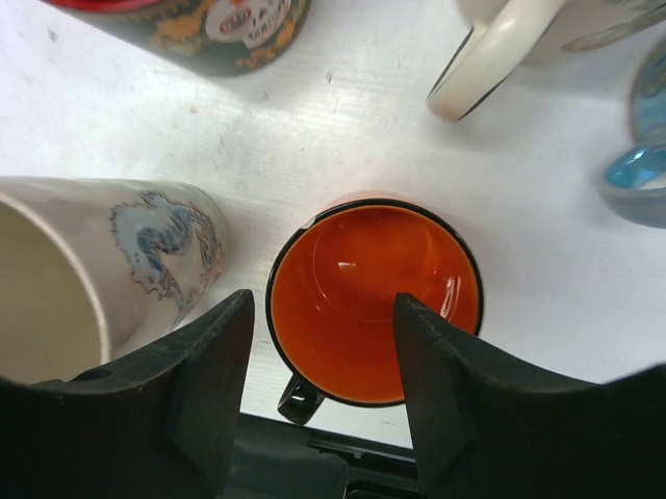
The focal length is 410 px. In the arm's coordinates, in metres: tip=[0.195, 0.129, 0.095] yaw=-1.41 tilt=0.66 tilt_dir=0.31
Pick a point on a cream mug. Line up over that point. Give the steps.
Cream mug: pixel (512, 31)
Where the gripper would land: (343, 246)
Offset right in the picture: about 0.060 m
Offset up in the picture: about 0.092 m
Picture right, in the arm's axes = (cos(yaw), sin(yaw)) = (cos(-1.41), sin(-1.41)) = (0.160, -0.987)
Picture up, in the arm's axes = (-sin(yaw), cos(yaw)) = (0.987, 0.160)
Move = offset right * picture right + offset up * picture up = 0.060 * (0.160, -0.987) + 0.092 * (0.987, 0.160) = (0.100, -0.044) m
Goal = tip + move = (0.195, 0.129) + (0.100, -0.044) = (0.295, 0.085) m
Length of the move = sqrt(0.100^2 + (-0.044)^2) = 0.109 m
Lined up before moving (within 0.02 m)? 0.109 >= 0.02, so no
